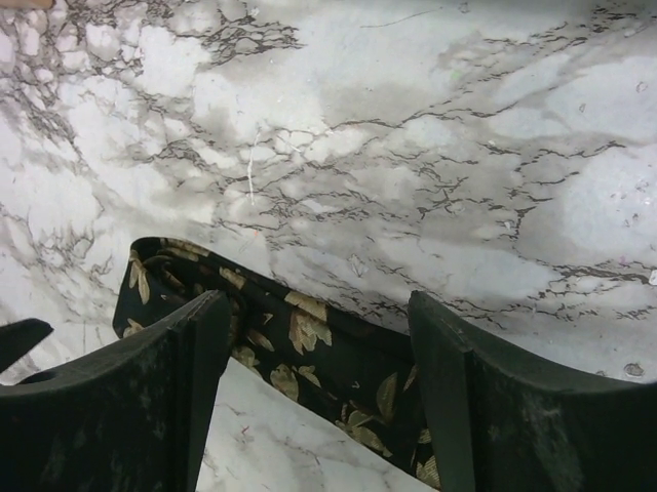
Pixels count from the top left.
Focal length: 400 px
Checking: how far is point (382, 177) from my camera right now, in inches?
7.6 inches
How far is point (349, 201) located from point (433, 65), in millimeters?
73 millimeters
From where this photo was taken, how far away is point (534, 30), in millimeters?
157 millimeters
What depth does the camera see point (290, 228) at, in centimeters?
22.1 centimeters
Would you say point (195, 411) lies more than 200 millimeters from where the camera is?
no
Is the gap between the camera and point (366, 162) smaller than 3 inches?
no
